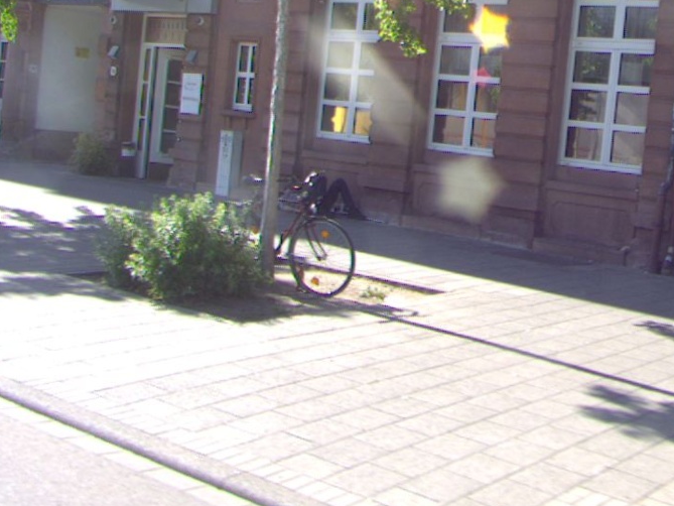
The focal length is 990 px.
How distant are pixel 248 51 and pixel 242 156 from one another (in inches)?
68.9

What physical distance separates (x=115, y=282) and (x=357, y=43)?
24.8 feet

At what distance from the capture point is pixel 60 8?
70.1 ft

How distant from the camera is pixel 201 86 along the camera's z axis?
1774 centimetres

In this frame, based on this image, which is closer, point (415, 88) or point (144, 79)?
point (415, 88)

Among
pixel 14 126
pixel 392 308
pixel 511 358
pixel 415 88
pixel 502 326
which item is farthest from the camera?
pixel 14 126

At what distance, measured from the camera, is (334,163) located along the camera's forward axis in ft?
51.3

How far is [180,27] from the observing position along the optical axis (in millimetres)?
18808

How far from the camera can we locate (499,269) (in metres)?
11.0

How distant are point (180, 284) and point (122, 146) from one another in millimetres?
11486

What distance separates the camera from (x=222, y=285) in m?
8.71

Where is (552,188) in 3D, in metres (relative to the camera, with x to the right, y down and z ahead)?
(2.79, -0.79, 12.80)

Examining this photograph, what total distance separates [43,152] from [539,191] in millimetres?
12614

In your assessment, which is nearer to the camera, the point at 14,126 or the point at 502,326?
the point at 502,326

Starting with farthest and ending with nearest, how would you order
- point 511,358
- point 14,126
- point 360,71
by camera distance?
point 14,126, point 360,71, point 511,358

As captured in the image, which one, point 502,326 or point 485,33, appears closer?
point 502,326

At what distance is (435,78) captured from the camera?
1452 centimetres

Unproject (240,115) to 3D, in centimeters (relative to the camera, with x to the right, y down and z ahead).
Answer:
(-150, -218, 1705)

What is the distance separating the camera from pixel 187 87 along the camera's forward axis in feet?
58.9

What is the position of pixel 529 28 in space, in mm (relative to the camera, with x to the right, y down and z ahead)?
(2499, -2847, 12839)

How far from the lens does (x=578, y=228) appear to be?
1255 cm

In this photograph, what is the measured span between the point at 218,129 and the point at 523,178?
6437 millimetres

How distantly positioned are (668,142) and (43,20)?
14460mm
